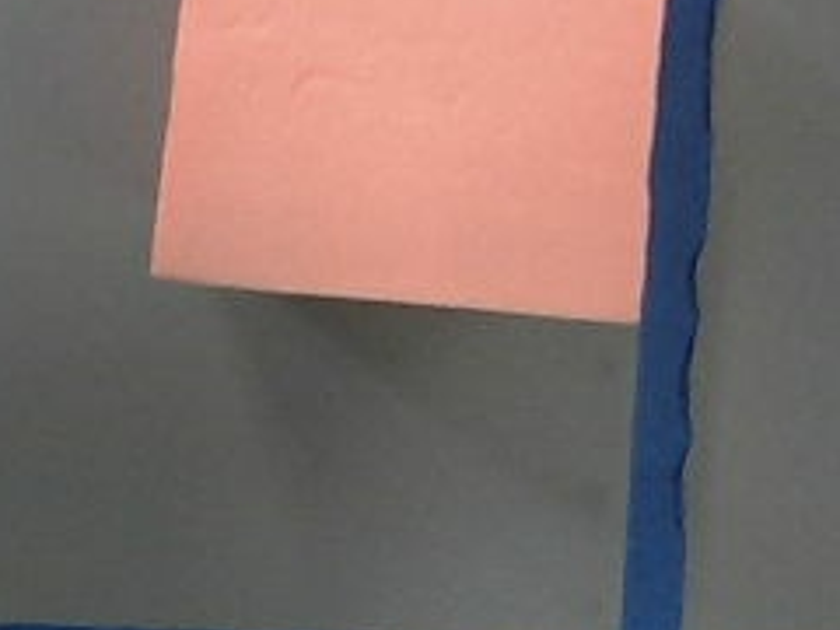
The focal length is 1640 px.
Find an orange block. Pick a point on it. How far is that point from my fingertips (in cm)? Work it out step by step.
Where the fingertips would meet: pixel (380, 503), depth ≈ 15.9 cm
Orange block: pixel (418, 57), depth ≈ 20.3 cm
Forward = object depth - fingertip depth = 20.3 - 15.9 = 4.4 cm
Right of the fingertips ≈ 0.8 cm
Down from the fingertips ≈ -4.5 cm
Total distance = sqrt(forward^2 + right^2 + down^2) = sqrt(4.4^2 + 0.8^2 + (-4.5)^2) = 6.3 cm
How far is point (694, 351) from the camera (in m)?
0.27
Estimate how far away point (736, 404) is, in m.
0.27
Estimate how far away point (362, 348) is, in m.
0.27
